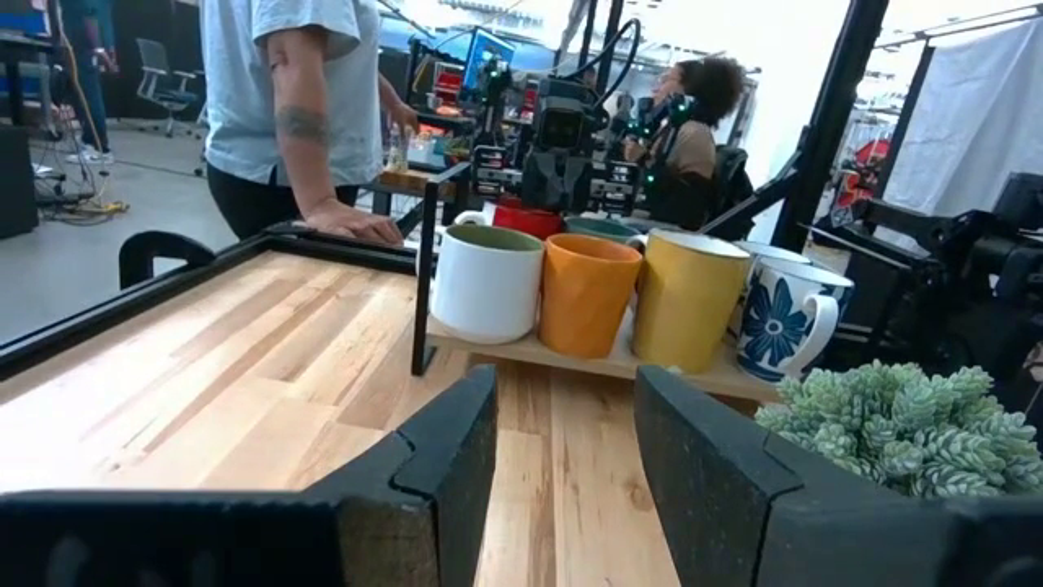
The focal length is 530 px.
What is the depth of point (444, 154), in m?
2.14
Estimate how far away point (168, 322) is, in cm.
51.4
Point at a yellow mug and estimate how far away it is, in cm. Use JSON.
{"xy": [696, 266], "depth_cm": 45.1}
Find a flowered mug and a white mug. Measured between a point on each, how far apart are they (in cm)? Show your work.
Flowered mug: pixel (799, 295), depth ≈ 46.2 cm
White mug: pixel (491, 255), depth ≈ 44.8 cm
Offset across the image ≈ 27.2 cm
Depth offset = 46.2 - 44.8 = 1.4 cm
Total distance = sqrt(offset across the image^2 + depth offset^2) = sqrt(27.2^2 + 1.4^2) = 27.2 cm
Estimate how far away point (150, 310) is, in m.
0.53
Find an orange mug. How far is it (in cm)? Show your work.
Location: (592, 266)
Edge pixels: (543, 290), (627, 304)
Apparent size = sqrt((627 - 543)^2 + (304 - 290)^2) = 85 px
True size ≈ 7.6 cm
Distance = focal length * true size / apparent size = 530 * 7.6 / 85 = 47.4 cm
